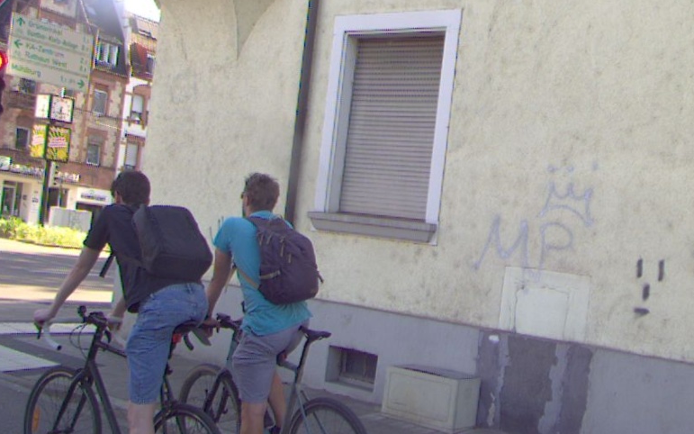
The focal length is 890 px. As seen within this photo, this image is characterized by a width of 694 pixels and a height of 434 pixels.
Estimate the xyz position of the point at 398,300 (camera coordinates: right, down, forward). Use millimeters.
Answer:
(501, 752, 8331)

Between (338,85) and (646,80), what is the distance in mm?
3249

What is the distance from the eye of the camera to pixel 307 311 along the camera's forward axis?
522 centimetres

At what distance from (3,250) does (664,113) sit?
25542 mm

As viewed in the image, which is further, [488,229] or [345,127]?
[345,127]

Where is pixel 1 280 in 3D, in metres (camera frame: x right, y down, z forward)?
(-6.72, 1.25, 18.88)

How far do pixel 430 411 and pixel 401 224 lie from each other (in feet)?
5.66

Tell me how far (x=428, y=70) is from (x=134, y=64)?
65718mm

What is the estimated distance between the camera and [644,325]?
22.1 feet

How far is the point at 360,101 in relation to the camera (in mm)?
9074

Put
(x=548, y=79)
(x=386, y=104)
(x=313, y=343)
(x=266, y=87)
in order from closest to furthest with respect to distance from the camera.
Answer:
(x=313, y=343), (x=548, y=79), (x=386, y=104), (x=266, y=87)

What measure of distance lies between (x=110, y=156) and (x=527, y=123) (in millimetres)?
65016

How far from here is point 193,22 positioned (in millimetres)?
10361

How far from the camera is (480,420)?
295 inches

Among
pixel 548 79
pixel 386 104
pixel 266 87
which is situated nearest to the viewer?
pixel 548 79

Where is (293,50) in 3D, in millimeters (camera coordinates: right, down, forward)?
(-510, -1643, 9522)

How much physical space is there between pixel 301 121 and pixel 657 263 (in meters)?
3.99

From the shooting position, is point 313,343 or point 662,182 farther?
point 662,182

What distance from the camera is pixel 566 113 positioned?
7.37 meters

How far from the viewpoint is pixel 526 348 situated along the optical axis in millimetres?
7318

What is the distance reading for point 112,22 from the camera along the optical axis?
72.6 meters

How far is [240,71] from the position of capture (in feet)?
32.7
